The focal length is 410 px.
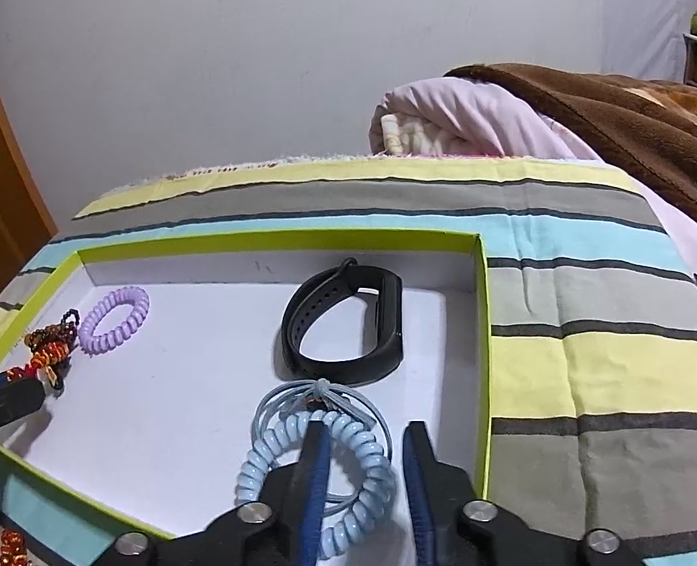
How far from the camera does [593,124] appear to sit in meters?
0.421

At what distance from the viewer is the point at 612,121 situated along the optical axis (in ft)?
1.359

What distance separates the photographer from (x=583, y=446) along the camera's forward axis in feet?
0.402

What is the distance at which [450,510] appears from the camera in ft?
0.248

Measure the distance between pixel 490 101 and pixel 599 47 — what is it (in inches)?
53.35

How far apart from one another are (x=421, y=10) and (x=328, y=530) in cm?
137.1

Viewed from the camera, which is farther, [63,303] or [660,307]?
[63,303]

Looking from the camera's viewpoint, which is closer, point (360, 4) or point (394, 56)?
point (360, 4)

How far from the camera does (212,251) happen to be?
0.227m

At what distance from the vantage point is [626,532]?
0.093 m

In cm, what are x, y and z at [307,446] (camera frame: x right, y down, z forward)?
(-1.1, 4.4, 10.4)

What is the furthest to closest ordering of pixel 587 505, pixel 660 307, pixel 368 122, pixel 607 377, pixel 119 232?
1. pixel 368 122
2. pixel 119 232
3. pixel 660 307
4. pixel 607 377
5. pixel 587 505

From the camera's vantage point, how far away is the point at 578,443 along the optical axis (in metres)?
0.124

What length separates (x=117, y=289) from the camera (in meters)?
0.259

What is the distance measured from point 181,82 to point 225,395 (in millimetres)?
1174

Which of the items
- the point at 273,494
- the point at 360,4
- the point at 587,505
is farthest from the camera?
the point at 360,4

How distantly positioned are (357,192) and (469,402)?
0.628ft

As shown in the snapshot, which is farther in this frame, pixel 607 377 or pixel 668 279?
pixel 668 279

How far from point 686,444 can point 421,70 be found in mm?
1331

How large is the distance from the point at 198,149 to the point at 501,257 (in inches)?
46.76

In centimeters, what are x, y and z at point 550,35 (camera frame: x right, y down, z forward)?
(73.3, -96.0, 117.8)

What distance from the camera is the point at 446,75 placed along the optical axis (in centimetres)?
62.0

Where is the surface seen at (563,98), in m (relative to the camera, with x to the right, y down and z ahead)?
(0.283, -0.259, 0.452)
